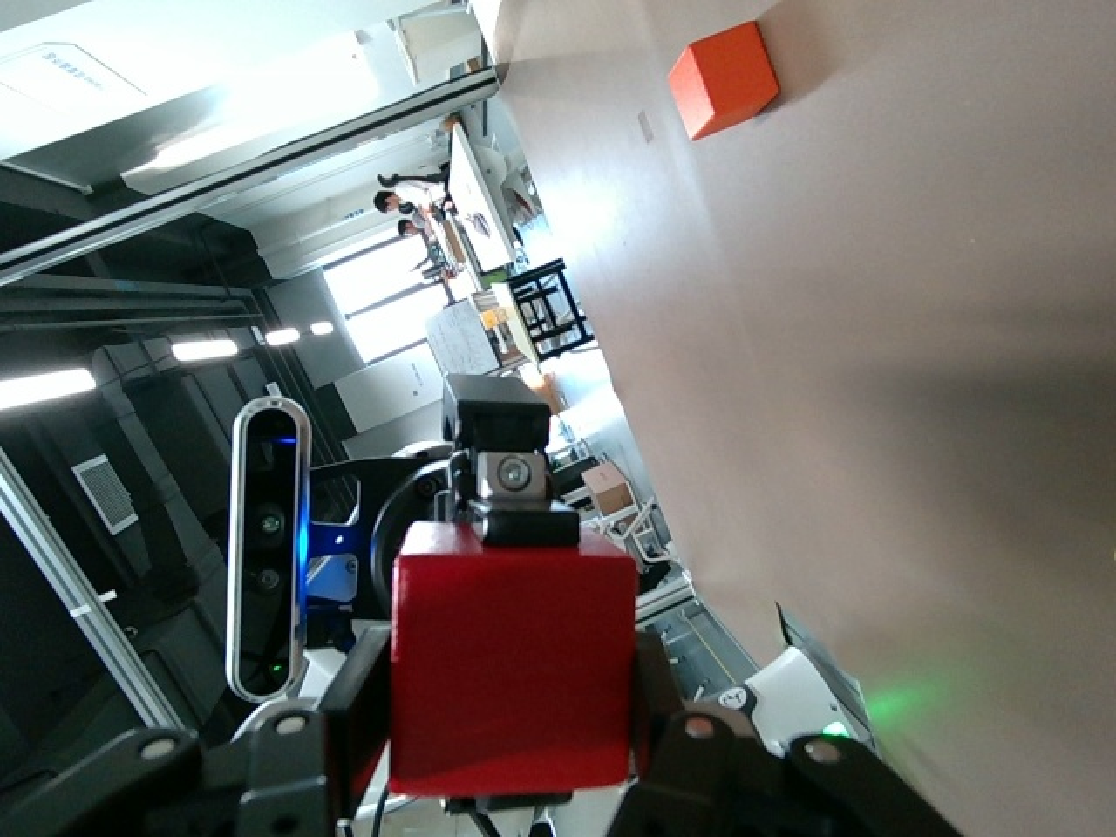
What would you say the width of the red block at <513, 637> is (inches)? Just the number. 1.9
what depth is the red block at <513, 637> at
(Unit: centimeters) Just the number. 13.7
